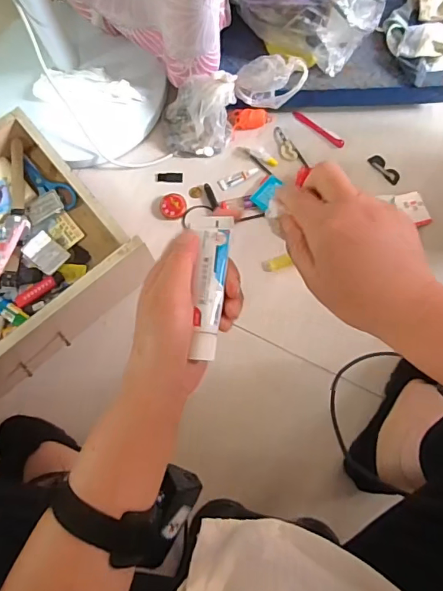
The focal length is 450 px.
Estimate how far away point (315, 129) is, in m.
0.797
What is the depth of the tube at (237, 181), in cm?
77.5
